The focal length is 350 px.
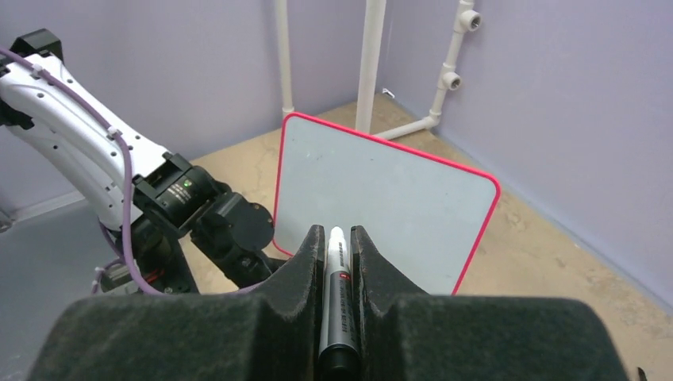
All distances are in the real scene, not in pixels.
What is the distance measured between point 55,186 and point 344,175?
0.680 meters

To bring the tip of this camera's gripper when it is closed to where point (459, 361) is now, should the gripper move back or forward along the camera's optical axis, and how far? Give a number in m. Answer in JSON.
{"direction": "back", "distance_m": 0.113}

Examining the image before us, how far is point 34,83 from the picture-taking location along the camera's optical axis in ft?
1.217

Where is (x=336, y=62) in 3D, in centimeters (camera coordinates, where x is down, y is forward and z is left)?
(-37.7, 97.6, 1.9)

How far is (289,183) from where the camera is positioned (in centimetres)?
60.1

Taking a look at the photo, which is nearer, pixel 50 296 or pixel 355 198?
pixel 355 198

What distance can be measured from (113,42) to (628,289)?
3.616 feet

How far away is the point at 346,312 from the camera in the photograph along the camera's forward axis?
0.306ft

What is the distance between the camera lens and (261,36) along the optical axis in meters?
0.811

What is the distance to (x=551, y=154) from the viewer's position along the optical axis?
737 mm

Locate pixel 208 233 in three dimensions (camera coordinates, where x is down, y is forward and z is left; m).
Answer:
(0.044, 0.397, 0.155)

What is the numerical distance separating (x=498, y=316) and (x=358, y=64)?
1072 mm

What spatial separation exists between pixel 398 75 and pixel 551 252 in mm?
652

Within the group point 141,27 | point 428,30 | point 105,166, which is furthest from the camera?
point 428,30

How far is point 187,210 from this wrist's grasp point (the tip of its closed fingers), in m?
0.312

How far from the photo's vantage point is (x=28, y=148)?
27.08 inches

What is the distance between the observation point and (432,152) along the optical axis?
0.914 metres

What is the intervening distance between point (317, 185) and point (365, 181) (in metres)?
0.087

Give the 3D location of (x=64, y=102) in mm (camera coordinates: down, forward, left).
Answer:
(-104, 383, 313)

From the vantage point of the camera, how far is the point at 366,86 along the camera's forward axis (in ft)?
1.711

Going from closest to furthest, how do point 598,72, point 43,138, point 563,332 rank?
point 563,332 → point 43,138 → point 598,72

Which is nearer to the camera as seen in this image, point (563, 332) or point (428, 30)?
point (563, 332)

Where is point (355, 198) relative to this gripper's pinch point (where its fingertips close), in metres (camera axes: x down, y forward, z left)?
(-0.022, 0.409, -0.022)

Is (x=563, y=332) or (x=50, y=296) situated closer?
(x=563, y=332)

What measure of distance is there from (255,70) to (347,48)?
0.275m

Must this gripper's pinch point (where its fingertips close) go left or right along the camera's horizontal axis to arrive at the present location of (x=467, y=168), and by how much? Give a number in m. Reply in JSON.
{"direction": "right", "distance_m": 0.171}

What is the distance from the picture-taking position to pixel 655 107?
1.836 ft
